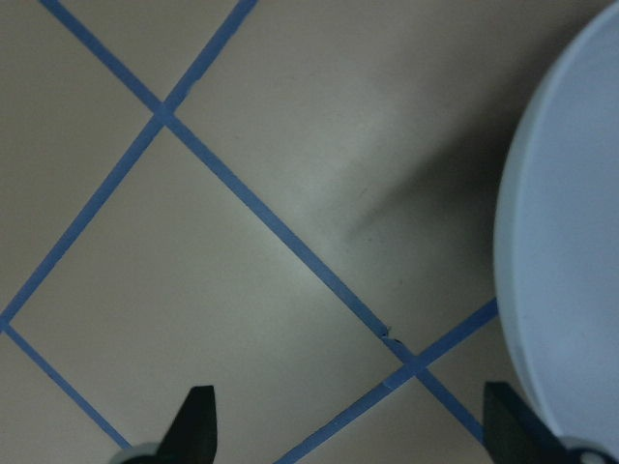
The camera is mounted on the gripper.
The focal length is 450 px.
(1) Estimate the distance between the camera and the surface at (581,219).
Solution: 0.219 m
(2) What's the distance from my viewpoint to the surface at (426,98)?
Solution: 0.257 m
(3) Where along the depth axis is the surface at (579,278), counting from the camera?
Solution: 0.223 m
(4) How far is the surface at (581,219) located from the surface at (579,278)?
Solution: 0.030 m
